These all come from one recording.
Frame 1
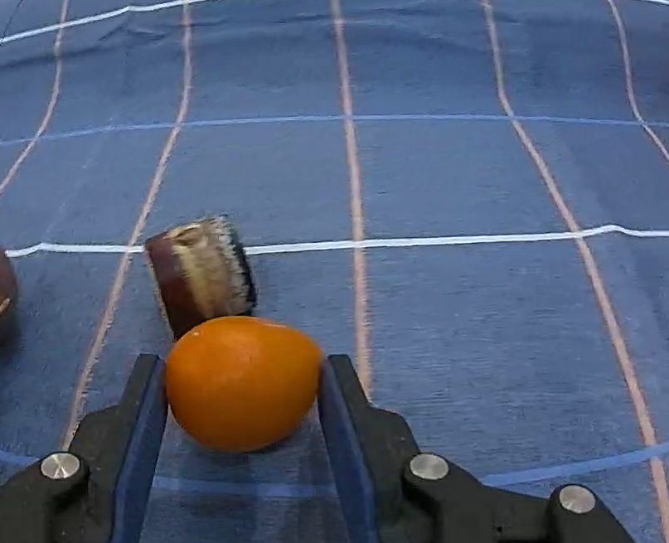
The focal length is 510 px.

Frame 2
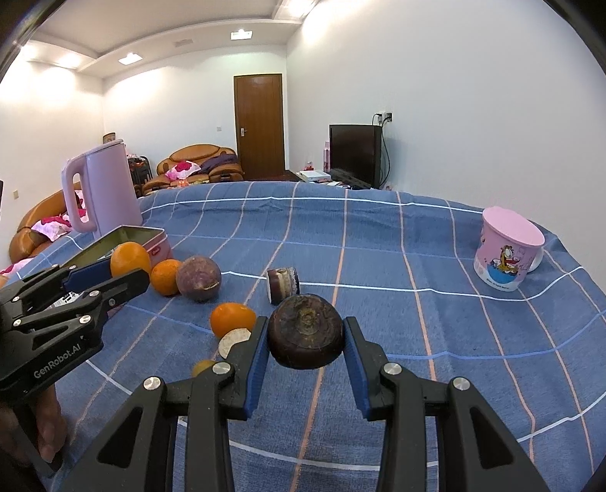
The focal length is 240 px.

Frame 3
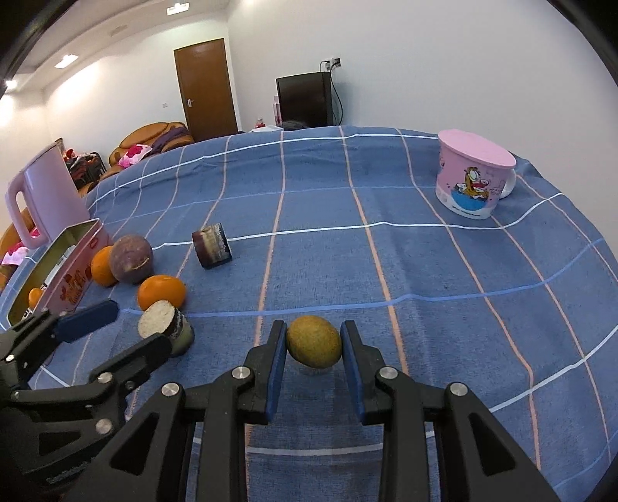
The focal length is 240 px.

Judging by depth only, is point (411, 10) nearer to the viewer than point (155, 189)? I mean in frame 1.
Nope

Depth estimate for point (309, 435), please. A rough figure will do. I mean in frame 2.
11 cm

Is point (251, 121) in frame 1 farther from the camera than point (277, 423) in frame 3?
Yep

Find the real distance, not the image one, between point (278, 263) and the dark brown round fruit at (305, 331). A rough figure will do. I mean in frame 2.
20 cm

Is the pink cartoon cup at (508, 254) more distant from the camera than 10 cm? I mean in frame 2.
Yep

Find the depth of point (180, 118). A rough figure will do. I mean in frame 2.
331 cm

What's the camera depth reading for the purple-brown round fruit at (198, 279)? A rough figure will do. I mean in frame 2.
22 cm

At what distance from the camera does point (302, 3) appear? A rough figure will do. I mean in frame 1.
26 cm

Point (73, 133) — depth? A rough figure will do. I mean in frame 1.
24 cm

